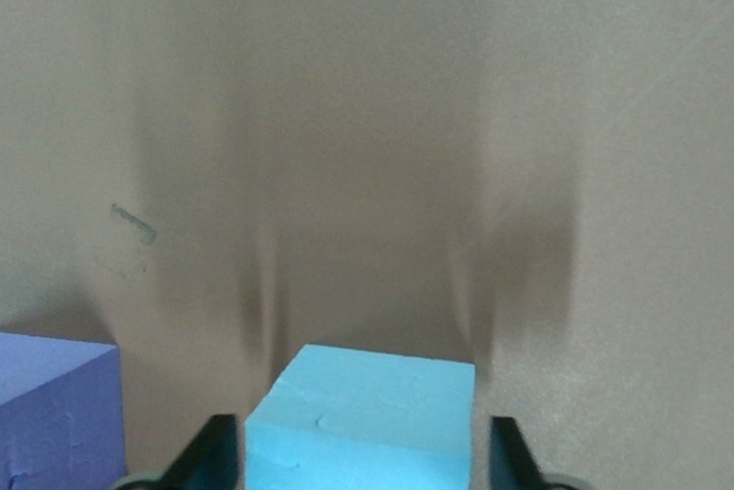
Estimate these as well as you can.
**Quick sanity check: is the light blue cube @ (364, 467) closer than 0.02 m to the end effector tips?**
no

